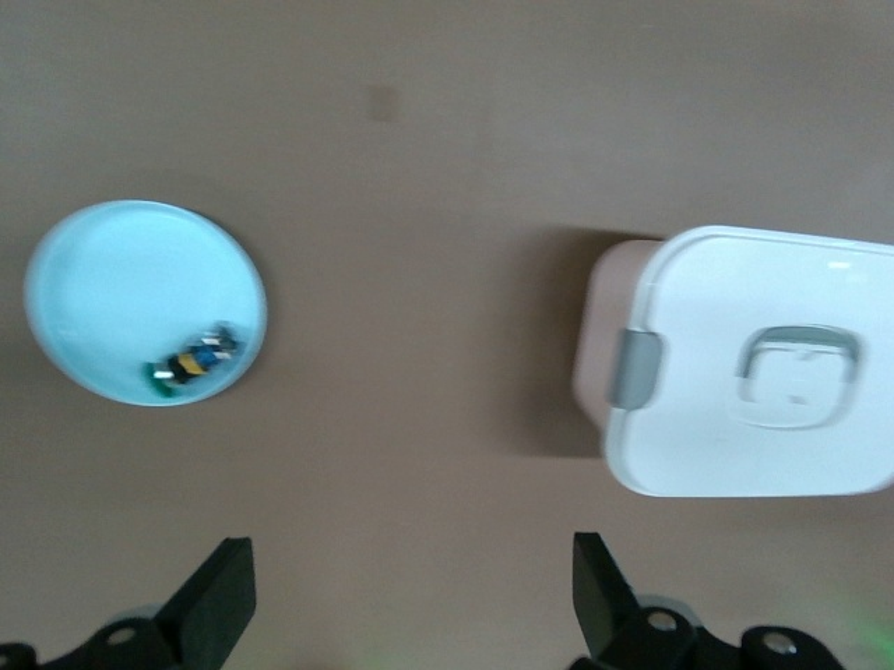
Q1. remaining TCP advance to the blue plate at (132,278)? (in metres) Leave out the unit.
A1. 0.326

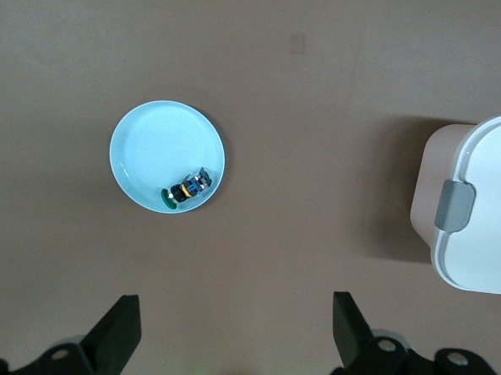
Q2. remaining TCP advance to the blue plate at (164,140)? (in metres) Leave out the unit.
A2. 0.382

